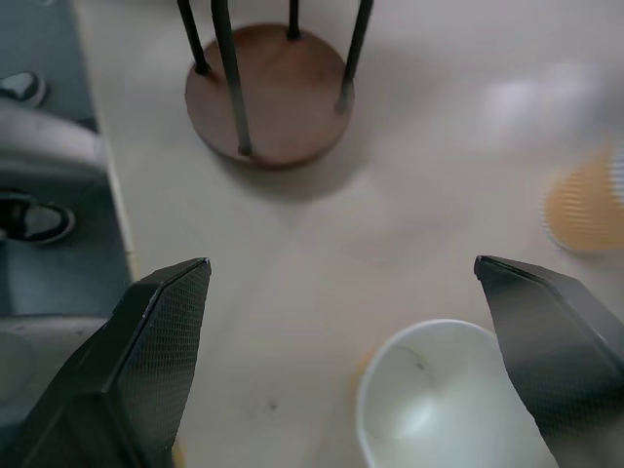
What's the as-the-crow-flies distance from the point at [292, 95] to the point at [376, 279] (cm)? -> 13.1cm
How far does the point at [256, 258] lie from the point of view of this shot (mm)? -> 243mm
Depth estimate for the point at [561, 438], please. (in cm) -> 7.0cm
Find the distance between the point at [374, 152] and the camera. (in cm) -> 26.8cm
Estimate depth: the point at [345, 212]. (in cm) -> 25.7cm
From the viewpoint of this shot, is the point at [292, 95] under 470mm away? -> Yes
